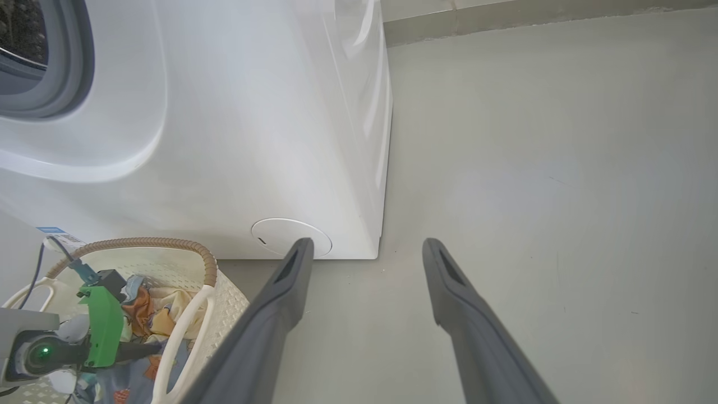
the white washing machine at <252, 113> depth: 20.1 centimetres
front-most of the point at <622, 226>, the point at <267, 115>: The point at <267, 115>
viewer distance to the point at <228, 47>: 16.4 centimetres
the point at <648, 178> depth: 36.8 centimetres
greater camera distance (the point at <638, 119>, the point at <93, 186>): The point at <638, 119>
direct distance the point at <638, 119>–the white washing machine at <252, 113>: 58.9 centimetres
